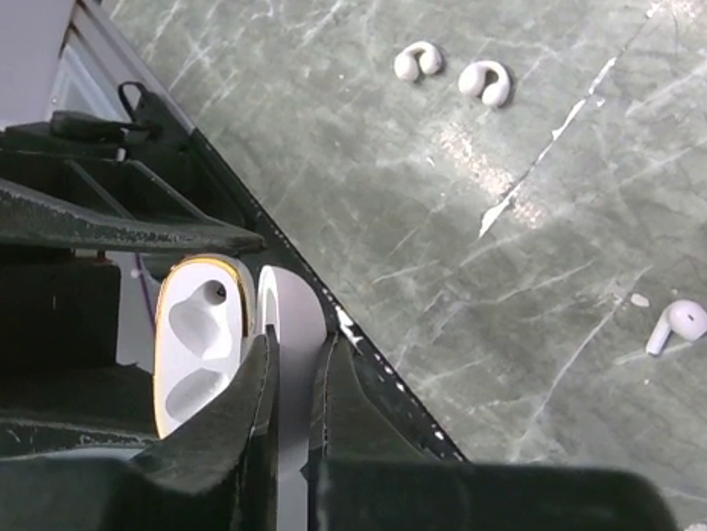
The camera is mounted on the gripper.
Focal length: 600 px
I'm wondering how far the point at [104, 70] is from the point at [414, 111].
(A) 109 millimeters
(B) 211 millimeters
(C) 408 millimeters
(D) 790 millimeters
(C)
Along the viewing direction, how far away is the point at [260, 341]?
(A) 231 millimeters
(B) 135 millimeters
(B)
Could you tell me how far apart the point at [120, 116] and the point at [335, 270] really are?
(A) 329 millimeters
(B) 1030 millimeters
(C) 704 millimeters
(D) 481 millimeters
(A)
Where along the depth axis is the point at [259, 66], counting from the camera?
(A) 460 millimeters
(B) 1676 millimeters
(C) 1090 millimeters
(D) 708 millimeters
(A)
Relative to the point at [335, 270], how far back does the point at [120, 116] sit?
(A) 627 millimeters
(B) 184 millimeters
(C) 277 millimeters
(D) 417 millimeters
(B)
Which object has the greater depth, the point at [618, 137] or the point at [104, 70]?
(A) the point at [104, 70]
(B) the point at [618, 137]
(A)
